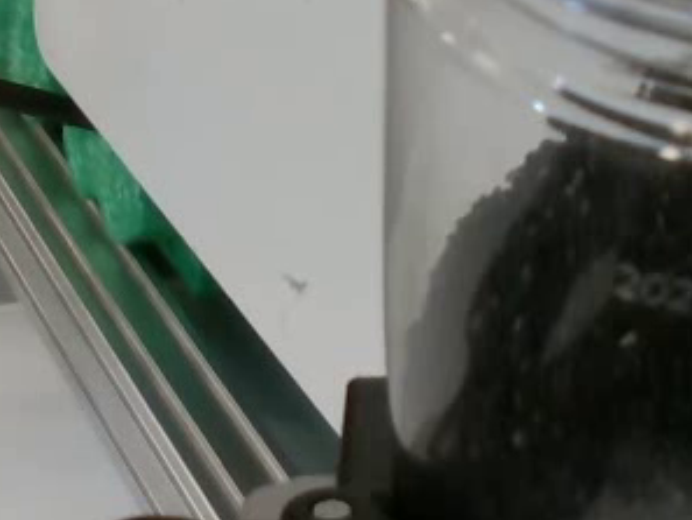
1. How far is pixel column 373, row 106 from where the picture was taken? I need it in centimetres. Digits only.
50.6
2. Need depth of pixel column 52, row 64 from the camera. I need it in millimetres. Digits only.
758
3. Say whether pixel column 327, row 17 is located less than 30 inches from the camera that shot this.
Yes
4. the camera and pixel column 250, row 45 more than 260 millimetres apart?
Yes
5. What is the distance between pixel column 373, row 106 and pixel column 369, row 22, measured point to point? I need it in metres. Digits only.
0.030
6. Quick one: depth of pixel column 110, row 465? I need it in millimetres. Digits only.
810
